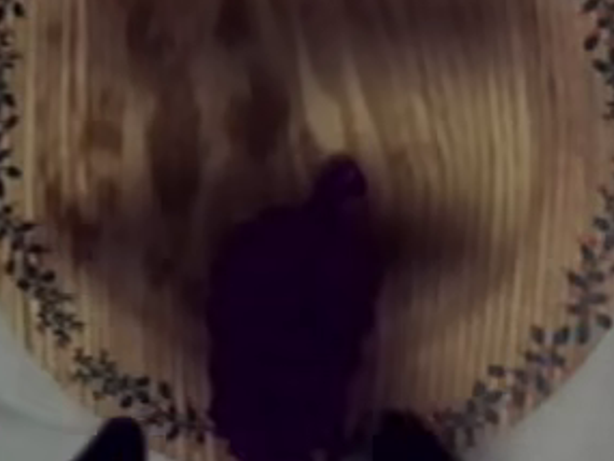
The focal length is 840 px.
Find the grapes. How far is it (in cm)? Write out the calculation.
Pixel: (289, 313)
Edge pixels: (207, 316), (374, 332)
Size in the image = sqrt((374 - 207)^2 + (332 - 316)^2) = 168 px
Physical size: about 6.4 cm
Depth = focal length * physical size / size in the image = 840 * 6.4 / 168 = 32.0 cm
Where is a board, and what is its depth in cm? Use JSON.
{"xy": [408, 20], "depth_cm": 32.7}
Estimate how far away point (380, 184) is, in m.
0.337
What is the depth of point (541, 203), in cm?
32.4
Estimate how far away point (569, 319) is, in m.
0.323
